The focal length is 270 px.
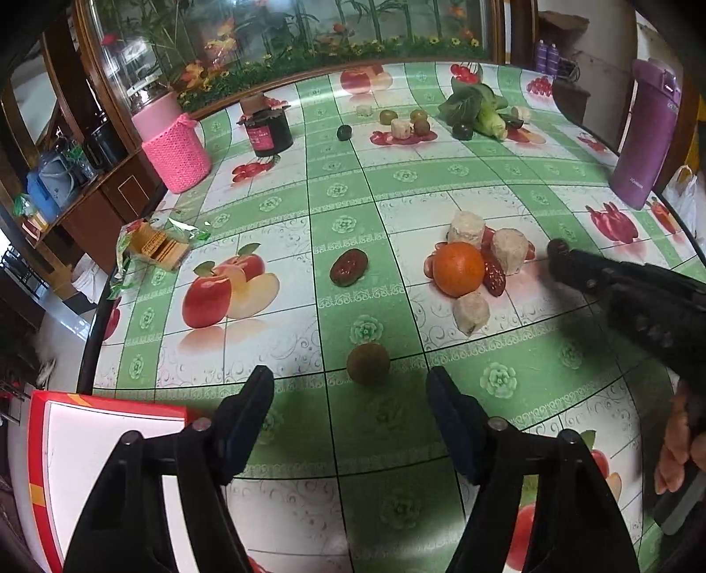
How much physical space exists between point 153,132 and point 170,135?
1.05 inches

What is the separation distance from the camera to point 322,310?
17.3 centimetres

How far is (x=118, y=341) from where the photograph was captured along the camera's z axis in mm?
188

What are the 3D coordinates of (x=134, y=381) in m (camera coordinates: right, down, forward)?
(-0.177, 0.068, 0.163)

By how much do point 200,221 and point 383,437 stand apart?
0.276m

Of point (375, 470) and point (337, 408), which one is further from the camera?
point (337, 408)

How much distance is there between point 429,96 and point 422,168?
259 millimetres

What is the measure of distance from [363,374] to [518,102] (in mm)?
580

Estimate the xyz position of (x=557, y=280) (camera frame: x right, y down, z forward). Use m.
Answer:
(0.132, -0.011, 0.137)

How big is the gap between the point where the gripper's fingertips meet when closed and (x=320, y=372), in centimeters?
2.8

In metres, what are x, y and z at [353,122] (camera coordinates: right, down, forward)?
(0.004, -0.264, 0.347)

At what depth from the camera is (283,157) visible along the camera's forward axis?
0.309m

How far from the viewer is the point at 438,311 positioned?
16.1 centimetres

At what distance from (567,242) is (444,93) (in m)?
0.371

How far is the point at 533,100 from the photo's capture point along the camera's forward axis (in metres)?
0.350

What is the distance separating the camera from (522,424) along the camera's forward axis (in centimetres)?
11.3

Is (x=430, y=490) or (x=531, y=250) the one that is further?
(x=531, y=250)

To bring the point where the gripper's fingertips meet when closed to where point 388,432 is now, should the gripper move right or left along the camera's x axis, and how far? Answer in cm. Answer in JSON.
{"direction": "right", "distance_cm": 2.0}

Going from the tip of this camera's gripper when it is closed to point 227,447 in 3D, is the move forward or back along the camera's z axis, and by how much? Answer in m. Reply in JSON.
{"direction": "back", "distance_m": 0.064}

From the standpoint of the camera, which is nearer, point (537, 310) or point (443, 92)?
point (537, 310)

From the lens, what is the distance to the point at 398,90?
368 mm

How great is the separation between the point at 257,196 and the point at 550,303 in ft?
0.926

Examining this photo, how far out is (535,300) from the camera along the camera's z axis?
0.153 meters

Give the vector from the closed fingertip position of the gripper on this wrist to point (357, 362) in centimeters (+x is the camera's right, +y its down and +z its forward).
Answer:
(0.4, -0.1, 1.0)

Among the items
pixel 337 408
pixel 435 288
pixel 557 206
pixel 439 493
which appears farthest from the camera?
pixel 557 206

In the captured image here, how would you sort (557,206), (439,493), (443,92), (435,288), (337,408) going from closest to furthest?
1. (439,493)
2. (337,408)
3. (435,288)
4. (557,206)
5. (443,92)

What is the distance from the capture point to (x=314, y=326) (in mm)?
168
